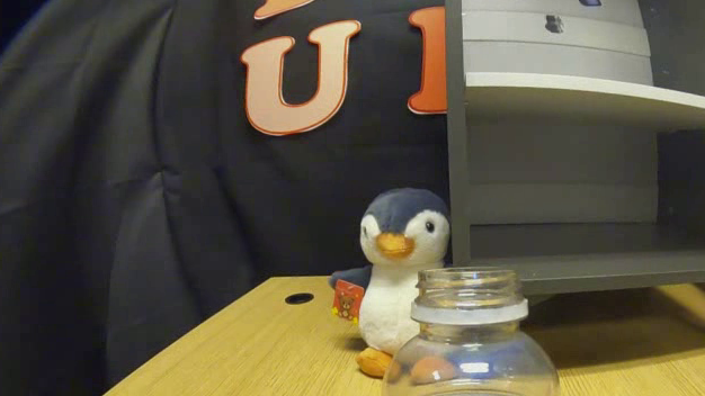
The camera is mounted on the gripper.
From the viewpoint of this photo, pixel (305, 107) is 85.4 centimetres away.
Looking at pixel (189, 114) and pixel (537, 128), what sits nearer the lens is pixel (537, 128).
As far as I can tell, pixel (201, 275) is 92.6 centimetres from the camera.
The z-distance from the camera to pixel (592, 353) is 31.5 centimetres.
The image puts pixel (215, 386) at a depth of 37.4 centimetres.
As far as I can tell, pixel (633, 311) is 38.9 centimetres from the camera.
